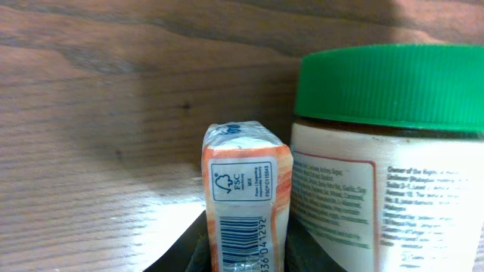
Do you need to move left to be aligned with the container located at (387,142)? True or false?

false

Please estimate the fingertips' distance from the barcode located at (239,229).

1.1 inches

